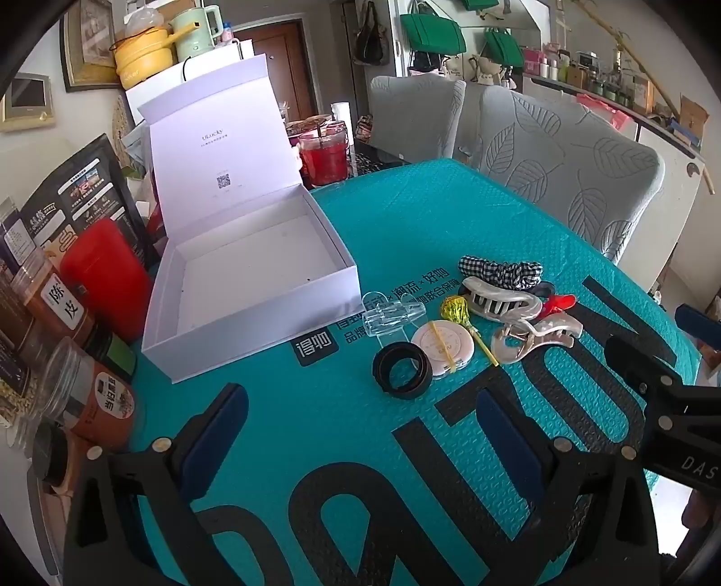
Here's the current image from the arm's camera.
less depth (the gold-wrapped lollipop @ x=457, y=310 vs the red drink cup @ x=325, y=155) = the gold-wrapped lollipop
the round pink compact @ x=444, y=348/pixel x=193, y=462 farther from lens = the round pink compact @ x=444, y=348
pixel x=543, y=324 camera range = 0.194 metres
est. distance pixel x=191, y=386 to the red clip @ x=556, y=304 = 0.364 metres
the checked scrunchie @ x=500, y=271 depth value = 0.237 metres
